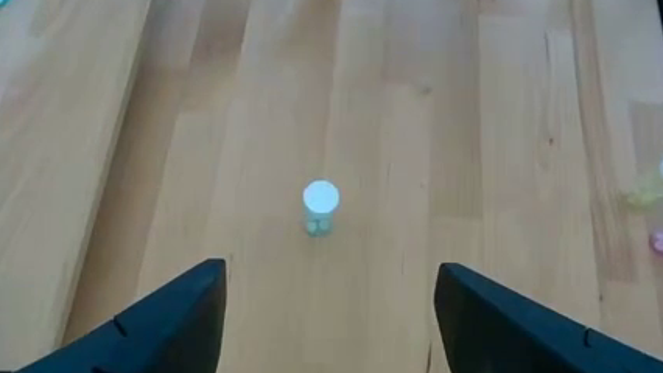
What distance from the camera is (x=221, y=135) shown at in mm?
460

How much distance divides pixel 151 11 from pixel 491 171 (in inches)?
13.68

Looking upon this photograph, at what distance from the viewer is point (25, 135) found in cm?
39.3

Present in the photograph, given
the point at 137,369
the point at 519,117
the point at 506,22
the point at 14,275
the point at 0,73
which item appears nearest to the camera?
the point at 137,369

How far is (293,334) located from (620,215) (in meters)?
0.304

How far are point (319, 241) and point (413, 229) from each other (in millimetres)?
81

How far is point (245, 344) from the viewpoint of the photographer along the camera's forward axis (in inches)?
15.35

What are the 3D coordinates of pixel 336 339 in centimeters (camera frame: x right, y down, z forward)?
(0.3, 12.1, 39.7)

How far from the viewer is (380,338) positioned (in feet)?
1.315

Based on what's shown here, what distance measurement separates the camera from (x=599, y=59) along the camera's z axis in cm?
52.8

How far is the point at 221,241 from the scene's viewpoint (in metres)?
0.421

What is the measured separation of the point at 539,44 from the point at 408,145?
18.4cm

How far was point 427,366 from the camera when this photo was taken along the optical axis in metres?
0.395

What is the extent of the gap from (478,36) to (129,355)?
52.6cm

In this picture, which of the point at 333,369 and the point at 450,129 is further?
the point at 450,129

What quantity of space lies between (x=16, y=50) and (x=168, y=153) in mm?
161

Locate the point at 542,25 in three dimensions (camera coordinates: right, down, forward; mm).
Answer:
(215, -165, 540)

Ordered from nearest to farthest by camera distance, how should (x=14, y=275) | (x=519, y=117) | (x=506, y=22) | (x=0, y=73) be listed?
(x=14, y=275) < (x=0, y=73) < (x=519, y=117) < (x=506, y=22)

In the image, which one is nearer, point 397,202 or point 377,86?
point 397,202

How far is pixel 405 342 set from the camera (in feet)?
1.317

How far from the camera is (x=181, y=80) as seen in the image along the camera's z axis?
481 millimetres

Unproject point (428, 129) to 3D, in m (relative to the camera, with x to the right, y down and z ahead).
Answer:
(0.089, -0.053, 0.480)
